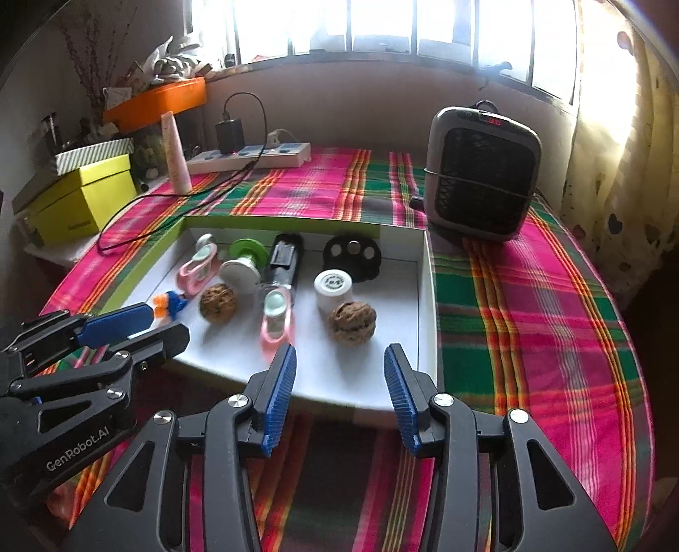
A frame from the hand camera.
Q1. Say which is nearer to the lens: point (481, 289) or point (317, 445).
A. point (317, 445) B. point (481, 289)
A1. A

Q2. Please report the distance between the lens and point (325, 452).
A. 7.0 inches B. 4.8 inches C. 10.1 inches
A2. B

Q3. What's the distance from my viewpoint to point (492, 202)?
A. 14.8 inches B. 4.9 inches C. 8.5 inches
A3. C

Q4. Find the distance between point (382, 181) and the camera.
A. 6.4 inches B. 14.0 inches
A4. B

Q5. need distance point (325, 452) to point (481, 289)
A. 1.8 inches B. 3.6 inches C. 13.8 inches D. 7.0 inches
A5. D

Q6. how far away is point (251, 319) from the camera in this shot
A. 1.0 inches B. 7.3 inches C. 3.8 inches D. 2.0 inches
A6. B

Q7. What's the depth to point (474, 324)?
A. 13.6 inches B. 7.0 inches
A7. B

